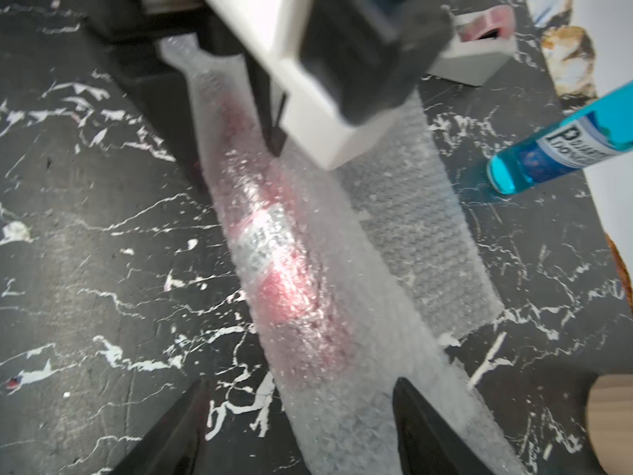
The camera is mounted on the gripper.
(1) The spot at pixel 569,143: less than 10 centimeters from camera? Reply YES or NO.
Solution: NO
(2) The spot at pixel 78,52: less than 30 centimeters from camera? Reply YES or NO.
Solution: YES
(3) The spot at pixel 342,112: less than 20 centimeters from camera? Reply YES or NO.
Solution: YES
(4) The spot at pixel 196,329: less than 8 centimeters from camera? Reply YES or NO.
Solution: NO
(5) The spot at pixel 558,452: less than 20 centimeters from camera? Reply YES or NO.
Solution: NO
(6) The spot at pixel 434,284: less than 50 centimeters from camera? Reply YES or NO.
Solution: YES
